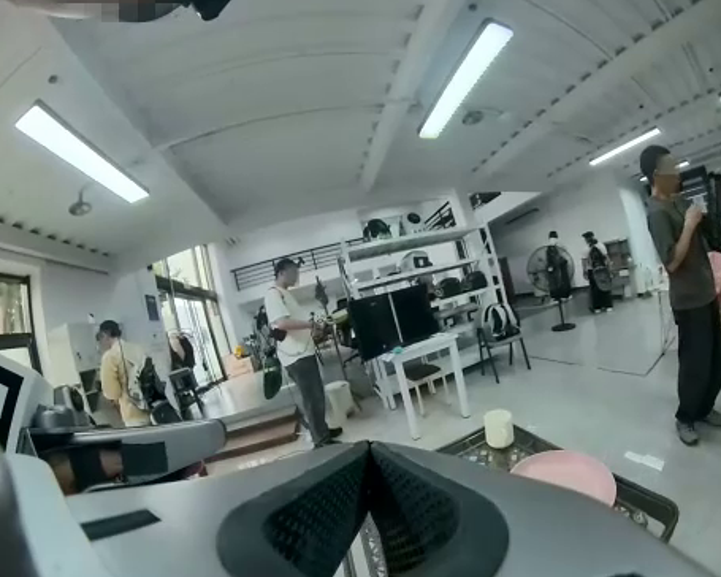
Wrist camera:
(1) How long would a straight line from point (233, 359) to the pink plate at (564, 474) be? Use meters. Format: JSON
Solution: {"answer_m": 7.0}
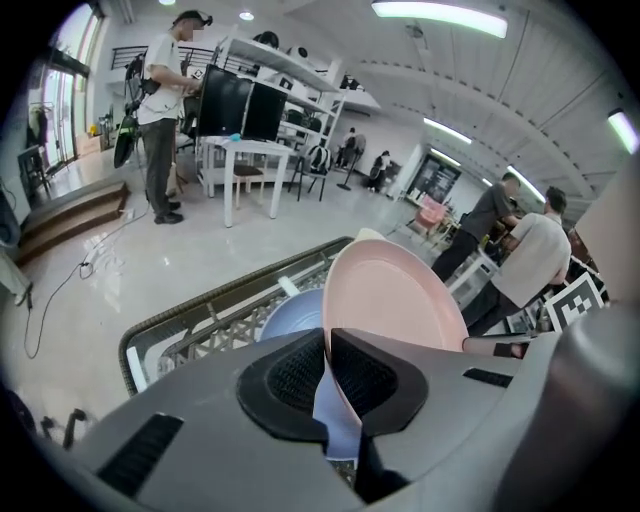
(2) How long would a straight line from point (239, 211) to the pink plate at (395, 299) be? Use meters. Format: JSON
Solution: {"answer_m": 1.7}
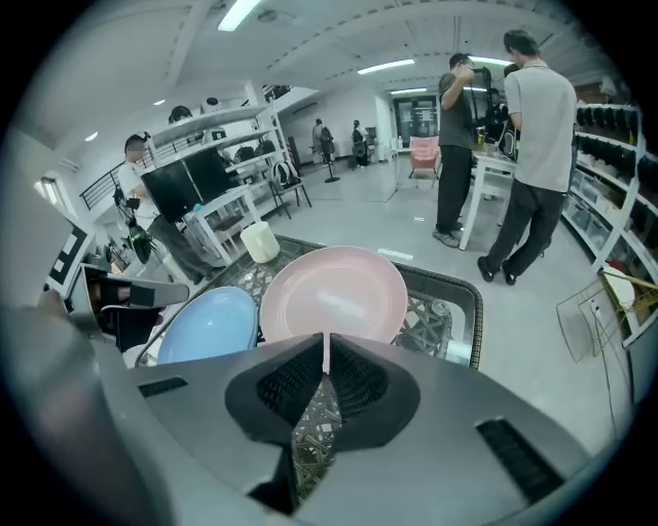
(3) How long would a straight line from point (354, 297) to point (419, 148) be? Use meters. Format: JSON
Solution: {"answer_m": 3.7}
